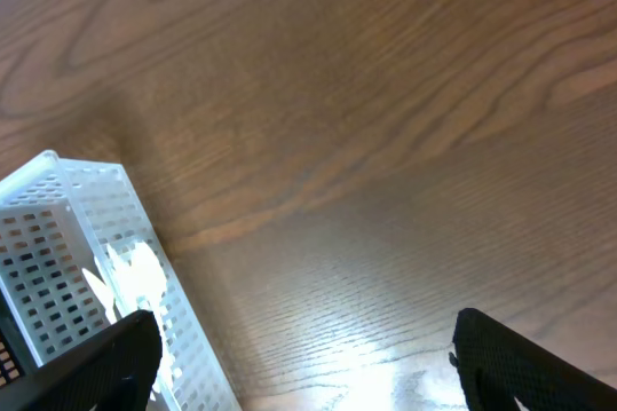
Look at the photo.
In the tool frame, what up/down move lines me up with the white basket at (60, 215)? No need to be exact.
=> 0.11 m down.
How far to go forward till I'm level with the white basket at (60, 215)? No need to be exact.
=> ~0.30 m.
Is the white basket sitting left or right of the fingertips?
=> Left.
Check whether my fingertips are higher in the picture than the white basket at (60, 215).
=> No.
